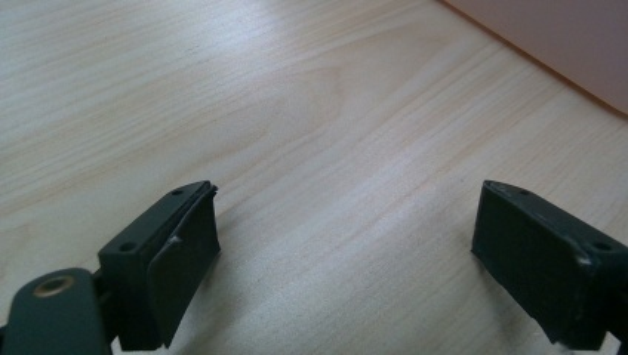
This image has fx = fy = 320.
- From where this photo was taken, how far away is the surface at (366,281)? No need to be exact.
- roughly 10 cm
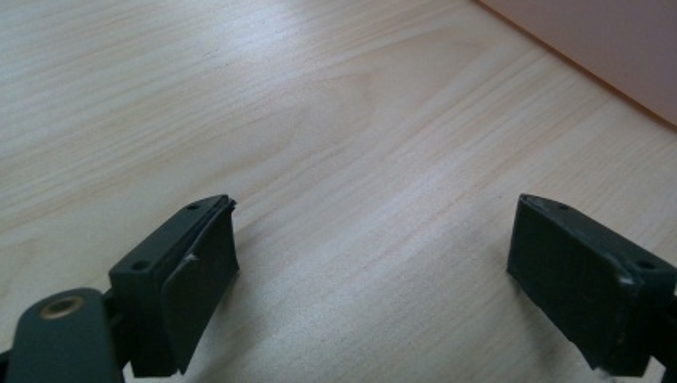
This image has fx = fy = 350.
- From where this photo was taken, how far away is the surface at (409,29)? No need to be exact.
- roughly 15 cm
